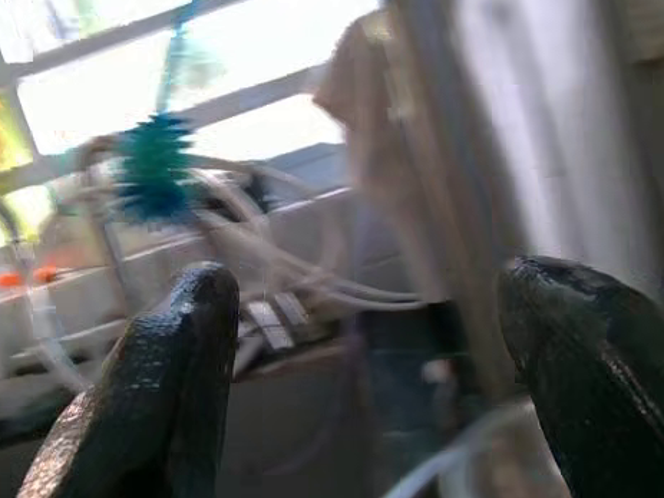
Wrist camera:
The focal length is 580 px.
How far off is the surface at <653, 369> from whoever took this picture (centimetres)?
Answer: 6.4 cm.
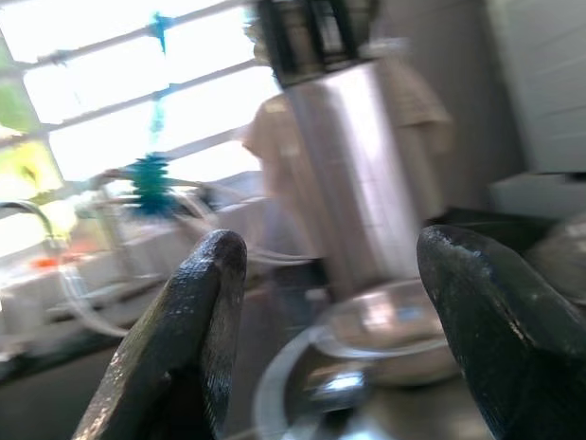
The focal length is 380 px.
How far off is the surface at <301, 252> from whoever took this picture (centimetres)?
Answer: 54.5 cm.
